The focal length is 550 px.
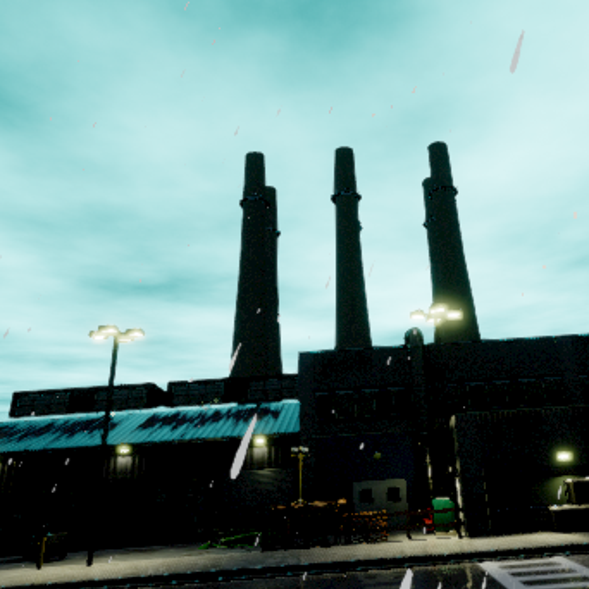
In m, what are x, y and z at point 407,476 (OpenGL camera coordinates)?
(6.71, -10.40, -31.92)

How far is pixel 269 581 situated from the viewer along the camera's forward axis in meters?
19.0

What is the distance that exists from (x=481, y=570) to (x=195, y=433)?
2285 cm

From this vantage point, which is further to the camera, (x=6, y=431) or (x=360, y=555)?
(x=6, y=431)

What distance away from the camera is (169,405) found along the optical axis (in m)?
45.9

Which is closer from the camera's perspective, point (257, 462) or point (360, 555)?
point (360, 555)

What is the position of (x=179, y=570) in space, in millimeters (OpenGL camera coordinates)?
(-3765, -9706, -21276)

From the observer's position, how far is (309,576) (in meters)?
19.3

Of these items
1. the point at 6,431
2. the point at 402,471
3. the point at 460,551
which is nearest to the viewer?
the point at 460,551

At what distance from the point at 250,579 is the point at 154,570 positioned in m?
4.24

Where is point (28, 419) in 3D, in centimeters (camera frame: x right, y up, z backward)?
(-1892, -902, -4494)

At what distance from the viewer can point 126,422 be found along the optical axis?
40.7 meters

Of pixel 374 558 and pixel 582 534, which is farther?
pixel 582 534

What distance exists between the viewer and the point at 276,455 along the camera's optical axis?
133 ft

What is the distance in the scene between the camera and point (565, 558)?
1775 cm

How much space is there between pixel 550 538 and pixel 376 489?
40.5ft

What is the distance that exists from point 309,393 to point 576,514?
16247mm

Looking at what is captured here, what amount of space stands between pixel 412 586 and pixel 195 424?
24718 mm

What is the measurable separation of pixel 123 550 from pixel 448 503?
1802 centimetres

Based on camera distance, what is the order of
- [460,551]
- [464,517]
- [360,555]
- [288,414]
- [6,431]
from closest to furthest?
[460,551] → [360,555] → [464,517] → [288,414] → [6,431]

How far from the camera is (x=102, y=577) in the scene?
21333 millimetres

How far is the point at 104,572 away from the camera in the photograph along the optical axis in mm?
22735

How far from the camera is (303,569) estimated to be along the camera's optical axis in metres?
19.9
